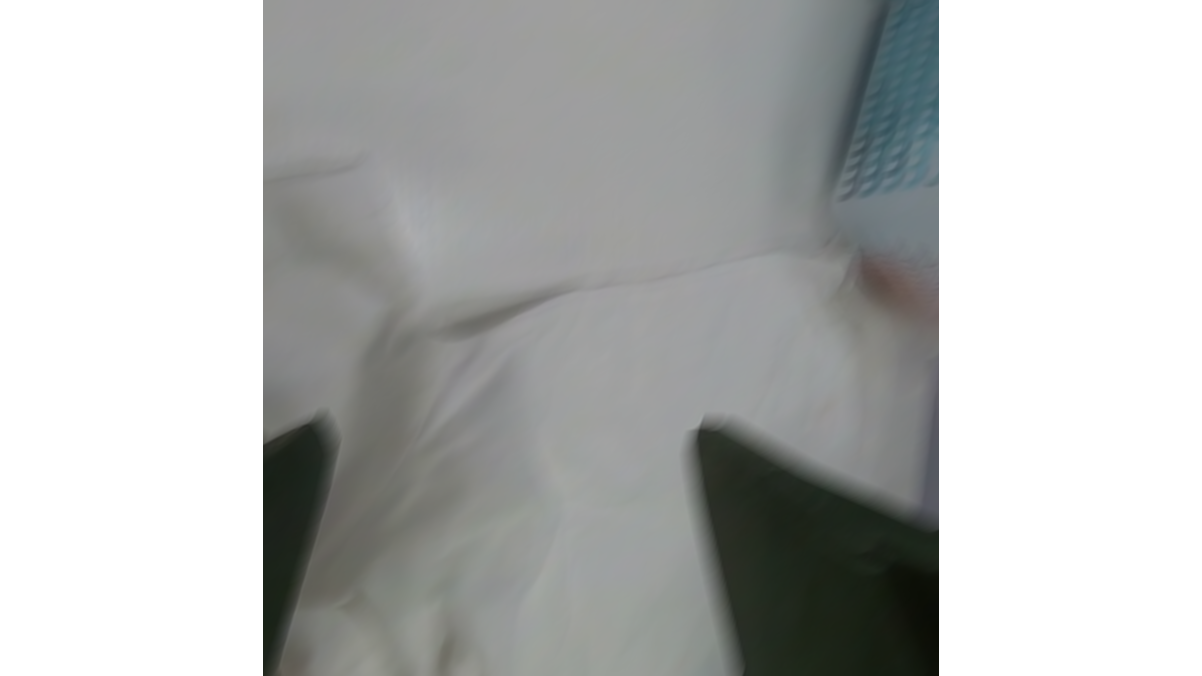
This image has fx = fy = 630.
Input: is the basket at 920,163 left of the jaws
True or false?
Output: false
